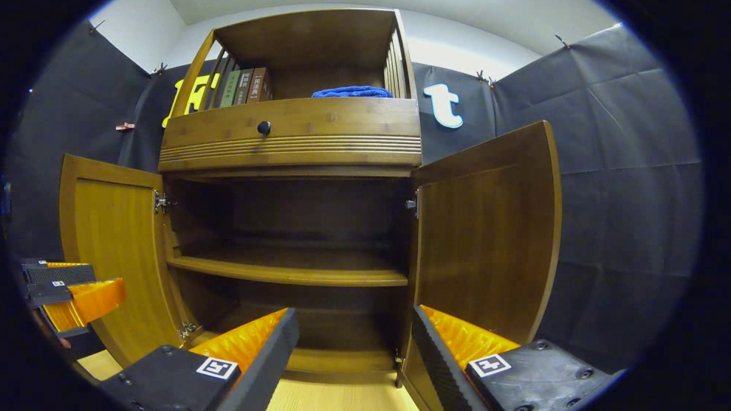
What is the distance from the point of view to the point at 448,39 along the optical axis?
112.2 centimetres

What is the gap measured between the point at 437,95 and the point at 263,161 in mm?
1000

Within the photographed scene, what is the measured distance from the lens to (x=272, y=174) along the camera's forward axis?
15.97 inches

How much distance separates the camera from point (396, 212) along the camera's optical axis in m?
0.594

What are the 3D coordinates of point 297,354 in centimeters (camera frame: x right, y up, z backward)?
(-17.5, -45.2, -49.5)

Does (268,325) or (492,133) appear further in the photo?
(492,133)

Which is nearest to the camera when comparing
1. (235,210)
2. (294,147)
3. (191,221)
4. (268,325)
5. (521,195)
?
(268,325)

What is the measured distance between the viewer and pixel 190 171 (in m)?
0.377

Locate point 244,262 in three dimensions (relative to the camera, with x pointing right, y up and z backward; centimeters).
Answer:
(-27.5, -14.9, -47.8)

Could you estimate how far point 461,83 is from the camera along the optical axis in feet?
3.573

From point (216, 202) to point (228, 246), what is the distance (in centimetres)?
15.4

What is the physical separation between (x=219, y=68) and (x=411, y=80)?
0.684m

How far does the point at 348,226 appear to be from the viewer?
743 mm

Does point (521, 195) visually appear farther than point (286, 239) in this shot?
No

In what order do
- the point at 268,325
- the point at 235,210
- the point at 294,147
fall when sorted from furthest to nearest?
the point at 235,210 → the point at 294,147 → the point at 268,325

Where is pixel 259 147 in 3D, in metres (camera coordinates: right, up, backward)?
(-0.191, 0.119, -0.386)

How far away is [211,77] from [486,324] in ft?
2.871

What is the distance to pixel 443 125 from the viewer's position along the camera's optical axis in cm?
103.0

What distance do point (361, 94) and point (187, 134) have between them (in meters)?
0.397

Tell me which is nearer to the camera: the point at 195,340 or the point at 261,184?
the point at 195,340

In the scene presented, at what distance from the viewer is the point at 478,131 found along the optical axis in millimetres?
1068

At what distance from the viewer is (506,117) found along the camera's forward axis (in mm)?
1014

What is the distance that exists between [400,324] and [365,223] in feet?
1.226
